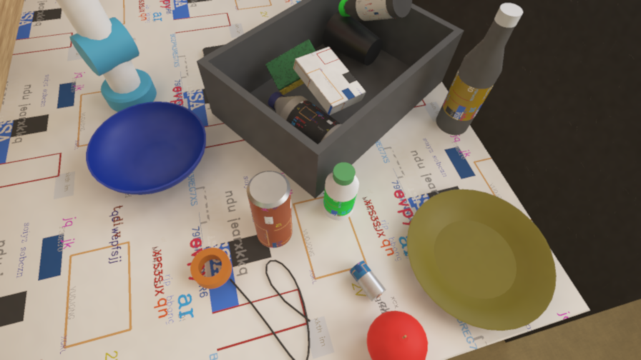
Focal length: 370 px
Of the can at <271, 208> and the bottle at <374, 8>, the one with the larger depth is the bottle.
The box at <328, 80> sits 22.6 inches from the camera.
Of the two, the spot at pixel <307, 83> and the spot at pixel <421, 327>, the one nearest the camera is the spot at pixel <421, 327>.
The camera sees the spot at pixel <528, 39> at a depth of 36.1 inches.
